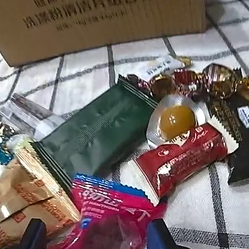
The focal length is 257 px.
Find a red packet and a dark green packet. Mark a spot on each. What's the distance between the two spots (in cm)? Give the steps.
Red packet: pixel (184, 161), depth ~ 13.8 cm
Dark green packet: pixel (97, 132), depth ~ 17.0 cm
Offset in the image plane ~ 5.2 cm
Depth offset = 17.0 - 13.8 = 3.2 cm
Straight-line distance = sqrt(offset in the image plane**2 + depth offset**2) = sqrt(5.2**2 + 3.2**2) = 6.1 cm
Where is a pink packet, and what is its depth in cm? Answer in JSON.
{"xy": [109, 248], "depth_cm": 11.7}
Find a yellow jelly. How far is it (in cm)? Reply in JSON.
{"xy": [176, 119], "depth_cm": 15.8}
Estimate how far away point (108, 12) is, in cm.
21.7
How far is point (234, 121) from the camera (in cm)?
14.7
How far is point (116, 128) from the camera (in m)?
0.169
